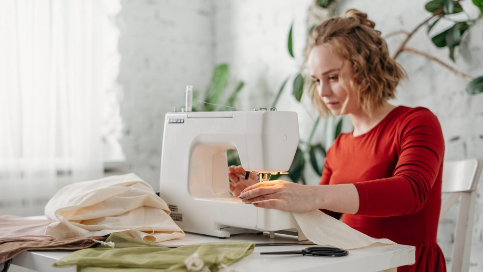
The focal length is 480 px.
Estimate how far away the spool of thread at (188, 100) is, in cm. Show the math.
Opposite edges: (190, 85), (188, 112)
Real size parallel to the image plane ≈ 9.1 cm
Size in the image = sqrt((190 - 188)^2 + (112 - 85)^2) = 27 px
Depth = focal length * real size / size in the image = 480 * 9.1 / 27 = 161.8 cm
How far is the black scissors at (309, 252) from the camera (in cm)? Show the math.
Opposite edges: (260, 252), (348, 252)
Real size parallel to the image plane ≈ 20.7 cm
Size in the image = 348 - 260 = 88 px
Depth = focal length * real size / size in the image = 480 * 20.7 / 88 = 112.9 cm
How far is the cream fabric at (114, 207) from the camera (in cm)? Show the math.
Opposite edges: (46, 227), (184, 232)
Real size parallel to the image plane ≈ 39.1 cm
Size in the image = sqrt((184 - 46)^2 + (232 - 227)^2) = 138 px
Depth = focal length * real size / size in the image = 480 * 39.1 / 138 = 136.0 cm
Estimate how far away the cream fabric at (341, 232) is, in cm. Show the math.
Opposite edges: (292, 214), (395, 243)
Real size parallel to the image plane ≈ 28.5 cm
Size in the image = sqrt((395 - 292)^2 + (243 - 214)^2) = 107 px
Depth = focal length * real size / size in the image = 480 * 28.5 / 107 = 127.9 cm
